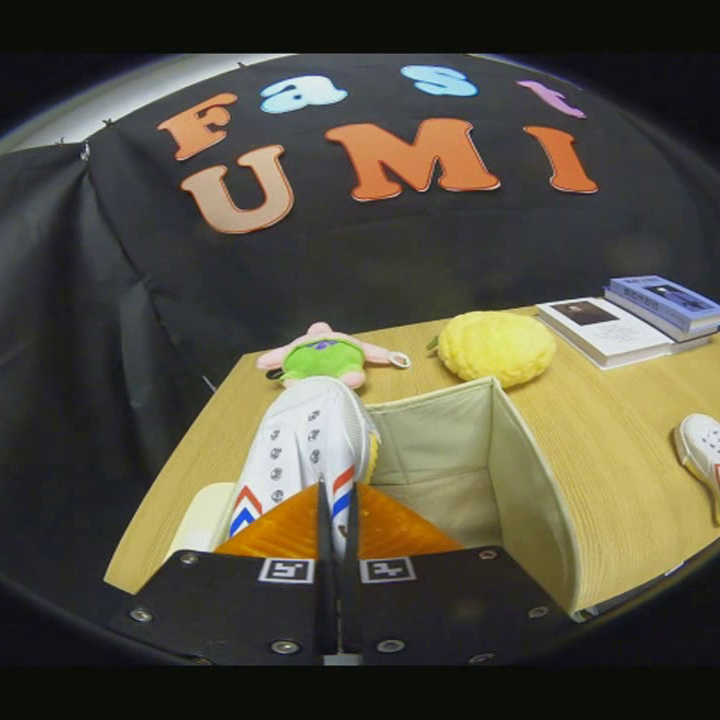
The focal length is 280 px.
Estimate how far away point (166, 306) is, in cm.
69.8
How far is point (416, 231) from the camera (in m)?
0.547
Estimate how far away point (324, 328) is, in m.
0.545
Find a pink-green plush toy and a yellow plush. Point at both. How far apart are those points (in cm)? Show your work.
Pink-green plush toy: at (327, 353), depth: about 40.0 cm
Yellow plush: at (492, 343), depth: about 30.8 cm
Difference across the image: about 21.1 cm
Depth difference = 40.0 - 30.8 = 9.2 cm
Total distance = sqrt(difference across the image^2 + depth difference^2) = sqrt(21.1^2 + 9.2^2) = 23.0 cm
